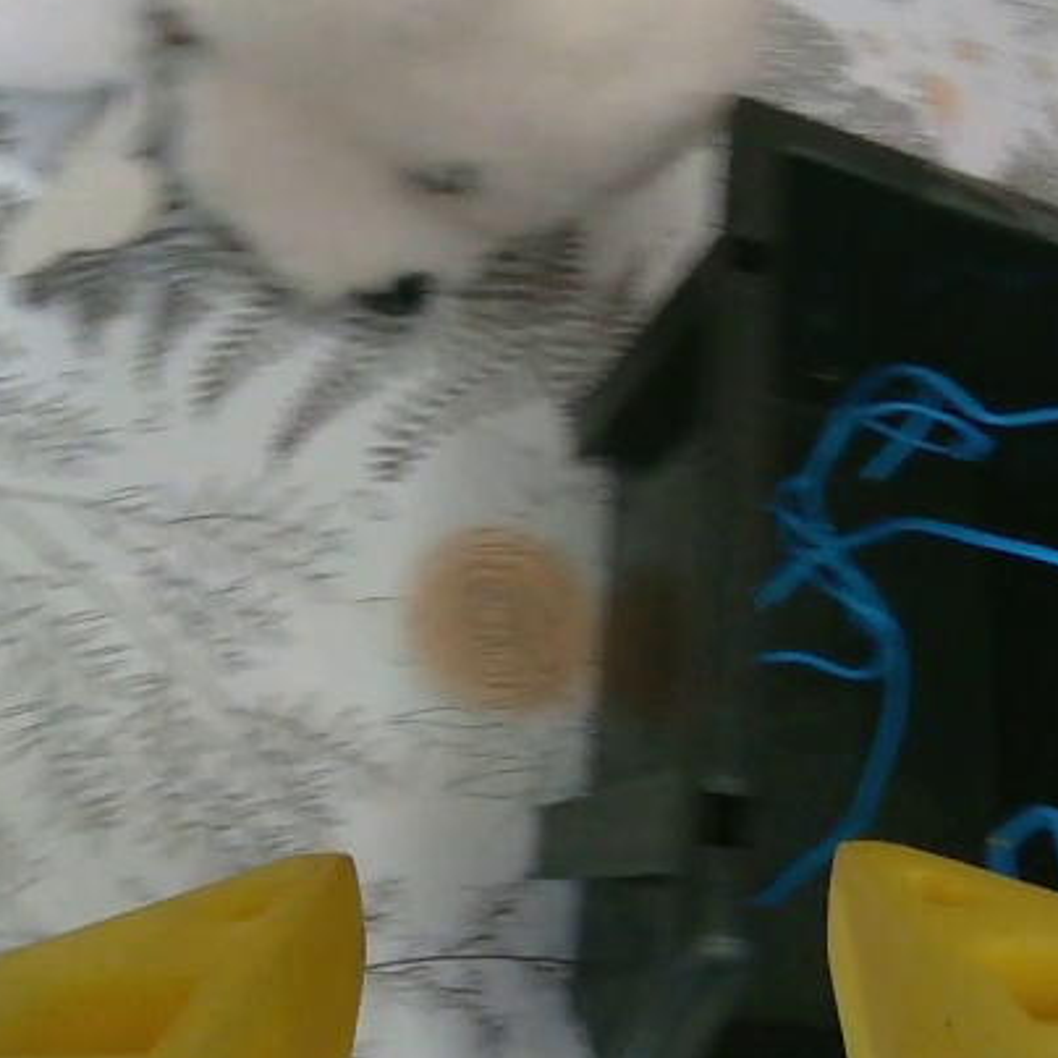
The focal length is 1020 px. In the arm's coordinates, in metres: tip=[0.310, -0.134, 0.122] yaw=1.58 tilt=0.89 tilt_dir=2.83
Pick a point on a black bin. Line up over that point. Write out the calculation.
Black bin: pixel (860, 260)
Spot straight below the gripper: (384, 915)
Offset right in the image ≈ 0.076 m
Offset up in the image ≈ 0.120 m
Image right, in the arm's axes = (cos(yaw), sin(yaw)) = (cos(1.58), sin(1.58)) = (-0.009, 1.000)
Image up, in the arm's axes = (-sin(yaw), cos(yaw)) = (-1.000, -0.009)
Move = offset right × image right + offset up × image up = 0.076 × (-0.009, 1.000) + 0.120 × (-1.000, -0.009) = (-0.121, 0.075) m
Goal = tip + move = (0.310, -0.134) + (-0.121, 0.075) = (0.189, -0.059) m
Length of the move = √((-0.121)² + 0.075²) = 0.142 m
Already lined up (within 0.02 m)? 0.142 ≥ 0.02, so no
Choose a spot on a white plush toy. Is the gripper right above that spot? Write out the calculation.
White plush toy: pixel (422, 79)
Spot straight below the gripper: (384, 915)
Offset right in the image ≈ -0.015 m (measured in the arm's xy plane; from this camera angle, the point appears right of the landing spot)
Offset up in the image ≈ 0.122 m
Image right, in the arm's axes = (cos(yaw), sin(yaw)) = (cos(1.58), sin(1.58)) = (-0.009, 1.000)
Image up, in the arm's axes = (-sin(yaw), cos(yaw)) = (-1.000, -0.009)
Move = offset right × image right + offset up × image up = -0.015 × (-0.009, 1.000) + 0.122 × (-1.000, -0.009) = (-0.122, -0.016) m
Goal = tip + move = (0.310, -0.134) + (-0.122, -0.016) = (0.188, -0.150) m
Length of the move = √((-0.122)² + (-0.016)²) = 0.123 m
Lined up (within 0.02 m)? 0.123 ≥ 0.02, so no
